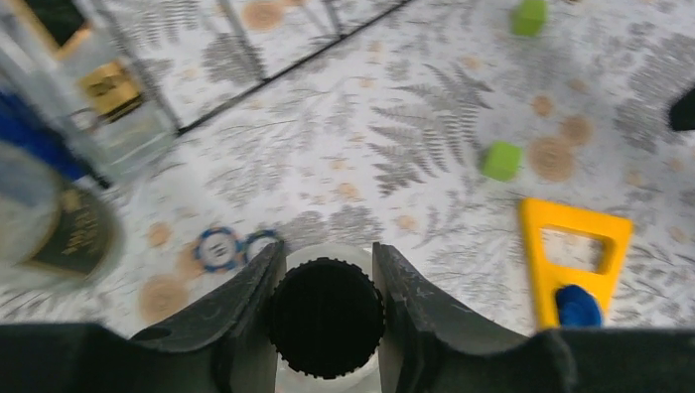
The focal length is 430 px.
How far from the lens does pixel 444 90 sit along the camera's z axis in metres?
0.416

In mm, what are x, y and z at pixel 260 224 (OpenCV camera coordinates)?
(-75, 24, 368)

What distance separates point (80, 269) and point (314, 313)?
26.8 cm

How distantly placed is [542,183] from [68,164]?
41.4 cm

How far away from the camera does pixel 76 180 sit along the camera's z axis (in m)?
0.366

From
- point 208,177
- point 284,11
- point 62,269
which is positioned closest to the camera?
point 62,269

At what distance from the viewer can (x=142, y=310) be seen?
342 millimetres

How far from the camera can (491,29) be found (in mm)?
440

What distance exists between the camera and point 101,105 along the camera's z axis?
0.305 meters

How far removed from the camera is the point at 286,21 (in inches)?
16.90

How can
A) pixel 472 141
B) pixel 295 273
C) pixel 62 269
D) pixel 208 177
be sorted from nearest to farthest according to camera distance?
pixel 295 273
pixel 62 269
pixel 208 177
pixel 472 141

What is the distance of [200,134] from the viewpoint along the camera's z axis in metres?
0.389

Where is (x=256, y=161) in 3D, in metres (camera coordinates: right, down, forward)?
(-0.082, -0.032, 0.385)

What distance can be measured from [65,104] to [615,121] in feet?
1.562

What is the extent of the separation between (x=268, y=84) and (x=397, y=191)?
15.9 cm

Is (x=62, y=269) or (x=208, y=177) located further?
(x=208, y=177)

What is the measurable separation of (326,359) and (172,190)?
31.5cm

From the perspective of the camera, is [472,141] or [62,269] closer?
[62,269]

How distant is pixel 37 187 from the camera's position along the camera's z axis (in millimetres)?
244

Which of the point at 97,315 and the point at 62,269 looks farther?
the point at 97,315

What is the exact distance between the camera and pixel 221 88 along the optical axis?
0.404 m

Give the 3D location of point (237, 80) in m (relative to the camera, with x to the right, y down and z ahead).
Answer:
(-0.105, -0.110, 0.407)

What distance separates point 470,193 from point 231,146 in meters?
0.220
